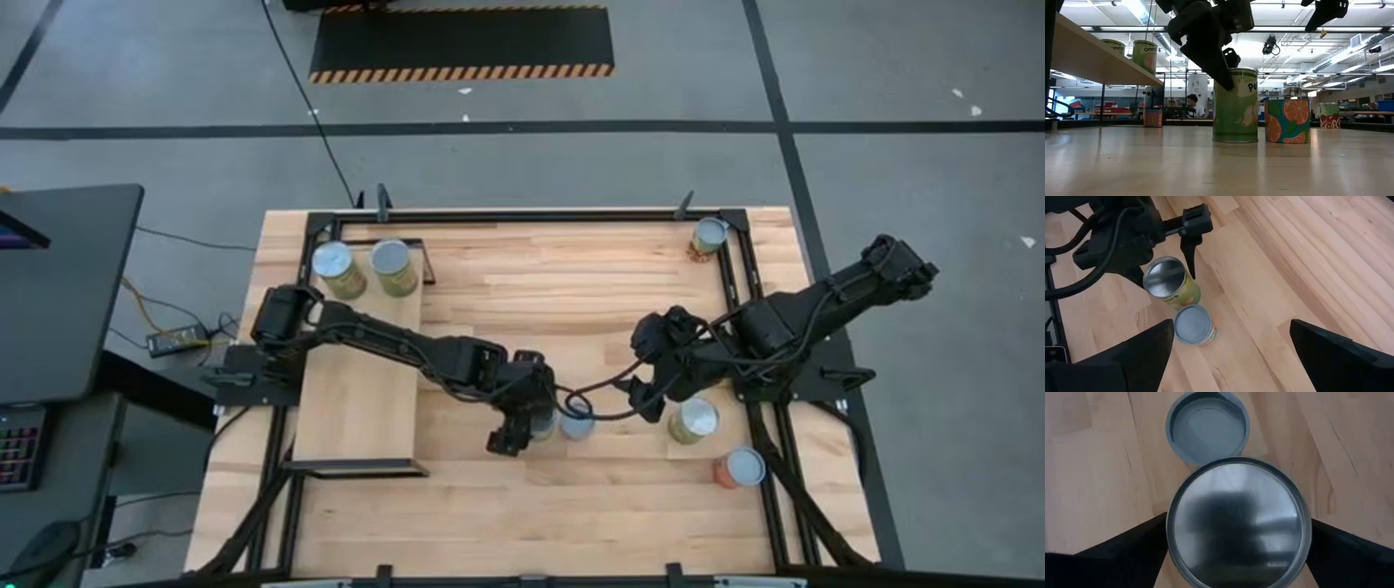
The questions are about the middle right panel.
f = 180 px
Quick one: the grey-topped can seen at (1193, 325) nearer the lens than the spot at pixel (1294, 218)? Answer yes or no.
Yes
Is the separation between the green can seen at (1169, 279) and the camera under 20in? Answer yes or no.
Yes
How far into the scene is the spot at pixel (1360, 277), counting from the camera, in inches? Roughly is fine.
Around 13in
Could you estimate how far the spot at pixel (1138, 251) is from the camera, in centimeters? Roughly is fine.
Around 19cm
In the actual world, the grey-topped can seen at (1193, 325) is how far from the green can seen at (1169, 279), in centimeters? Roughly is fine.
Around 8cm
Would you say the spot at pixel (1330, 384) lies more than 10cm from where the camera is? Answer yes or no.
No
